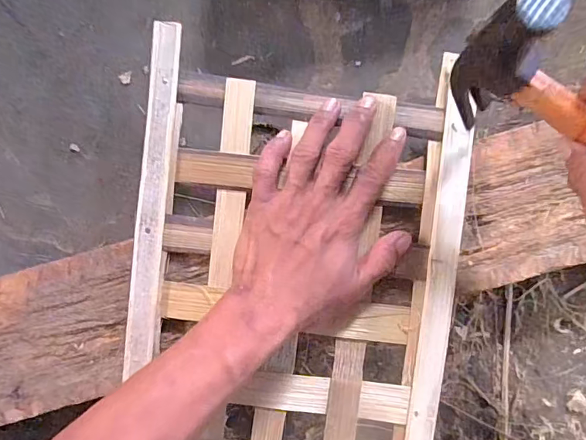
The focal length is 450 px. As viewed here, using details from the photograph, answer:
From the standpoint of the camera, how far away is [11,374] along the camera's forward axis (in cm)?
34.3

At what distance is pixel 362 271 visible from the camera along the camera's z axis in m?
0.309

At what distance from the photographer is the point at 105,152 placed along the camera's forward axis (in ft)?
1.286

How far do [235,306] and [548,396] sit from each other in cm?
29.7

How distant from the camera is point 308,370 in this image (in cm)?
38.8

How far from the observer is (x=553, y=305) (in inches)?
14.94

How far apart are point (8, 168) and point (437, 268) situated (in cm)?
36.3

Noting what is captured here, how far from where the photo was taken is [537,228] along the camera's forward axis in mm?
340

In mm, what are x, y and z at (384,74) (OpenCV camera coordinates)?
(76, -117, 389)

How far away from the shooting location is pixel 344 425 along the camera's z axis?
324mm

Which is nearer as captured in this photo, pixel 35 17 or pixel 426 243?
pixel 426 243

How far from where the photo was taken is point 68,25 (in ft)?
1.313

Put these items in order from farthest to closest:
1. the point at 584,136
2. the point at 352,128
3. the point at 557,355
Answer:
the point at 557,355 > the point at 352,128 > the point at 584,136

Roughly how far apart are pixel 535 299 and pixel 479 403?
0.103m

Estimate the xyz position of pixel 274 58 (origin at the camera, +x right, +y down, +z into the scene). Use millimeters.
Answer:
(-15, -130, 392)

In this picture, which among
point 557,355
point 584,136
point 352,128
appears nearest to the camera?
point 584,136

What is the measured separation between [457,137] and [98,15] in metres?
0.304

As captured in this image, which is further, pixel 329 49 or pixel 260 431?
pixel 329 49

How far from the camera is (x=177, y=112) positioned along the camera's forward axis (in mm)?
340

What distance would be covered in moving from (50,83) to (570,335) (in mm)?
494

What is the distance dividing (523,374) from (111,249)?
14.27 inches

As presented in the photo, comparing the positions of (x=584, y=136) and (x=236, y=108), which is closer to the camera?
(x=584, y=136)

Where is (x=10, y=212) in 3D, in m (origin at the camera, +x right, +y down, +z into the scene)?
(-0.241, -0.004, 0.395)
